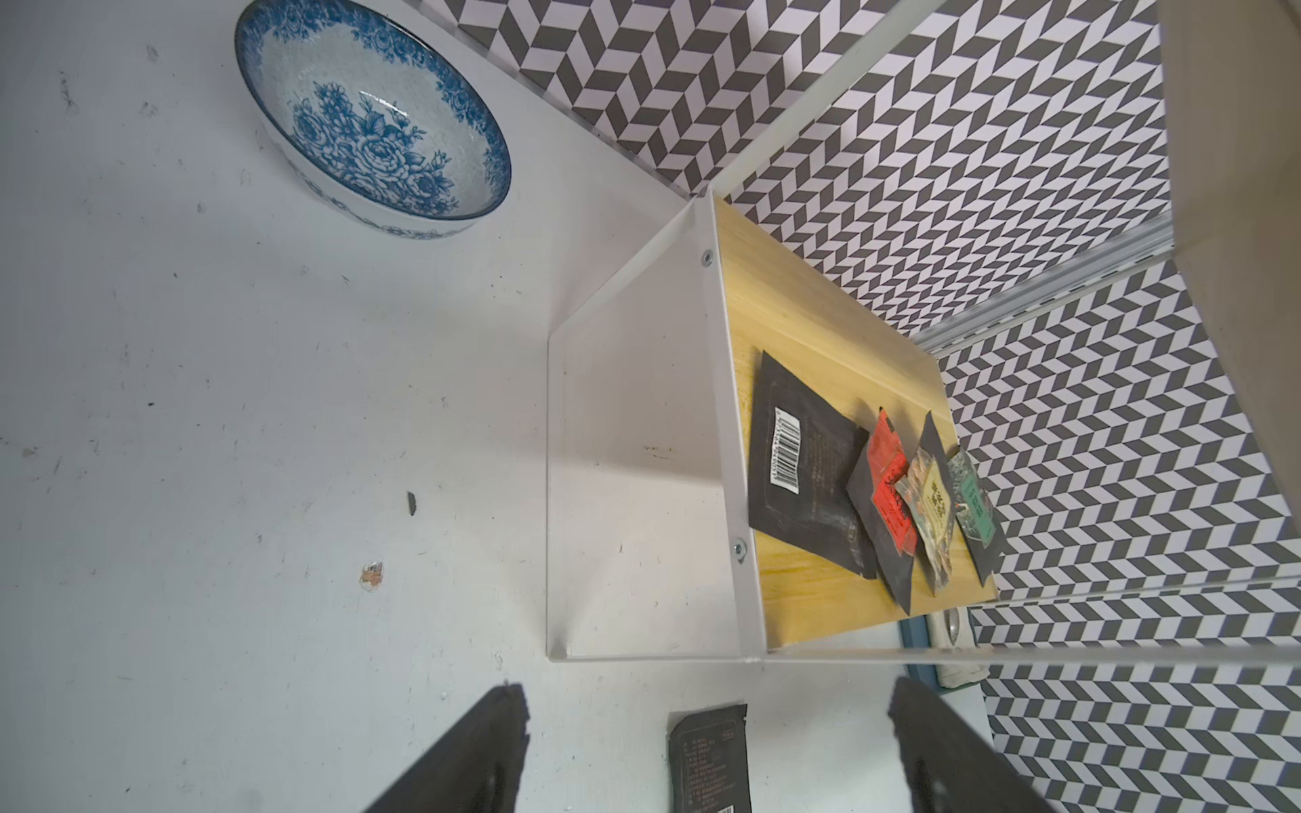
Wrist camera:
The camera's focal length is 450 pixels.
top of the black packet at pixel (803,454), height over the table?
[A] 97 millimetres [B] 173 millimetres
B
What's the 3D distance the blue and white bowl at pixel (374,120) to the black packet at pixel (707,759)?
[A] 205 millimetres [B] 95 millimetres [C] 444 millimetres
C
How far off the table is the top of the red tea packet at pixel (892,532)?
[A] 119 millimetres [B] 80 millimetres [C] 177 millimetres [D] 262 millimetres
C
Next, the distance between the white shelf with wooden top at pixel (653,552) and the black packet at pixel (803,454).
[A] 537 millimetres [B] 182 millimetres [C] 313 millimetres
B
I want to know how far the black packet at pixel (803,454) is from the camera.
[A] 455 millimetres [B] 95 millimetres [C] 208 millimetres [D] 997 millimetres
C
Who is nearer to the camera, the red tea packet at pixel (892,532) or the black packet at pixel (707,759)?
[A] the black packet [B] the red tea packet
B
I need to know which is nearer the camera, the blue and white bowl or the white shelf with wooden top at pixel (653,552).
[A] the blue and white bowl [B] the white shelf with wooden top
A
